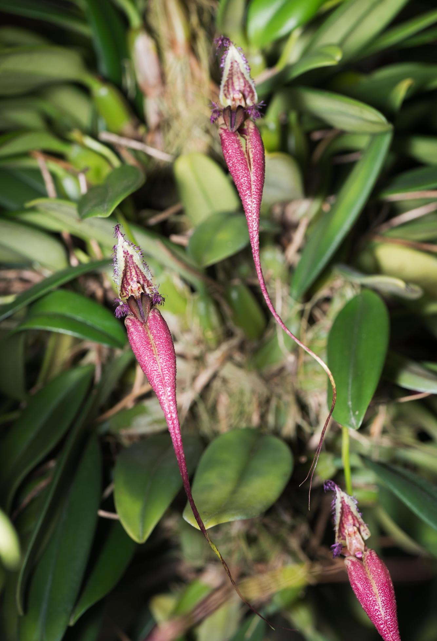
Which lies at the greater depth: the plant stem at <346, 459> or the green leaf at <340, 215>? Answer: green leaf
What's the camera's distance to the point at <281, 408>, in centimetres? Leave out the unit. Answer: 30.6
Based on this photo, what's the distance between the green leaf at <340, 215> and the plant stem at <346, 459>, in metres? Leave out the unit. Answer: 0.095
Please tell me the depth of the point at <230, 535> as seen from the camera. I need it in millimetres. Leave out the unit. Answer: 317
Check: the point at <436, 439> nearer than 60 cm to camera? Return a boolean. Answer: True
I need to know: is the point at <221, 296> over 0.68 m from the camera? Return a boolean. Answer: False
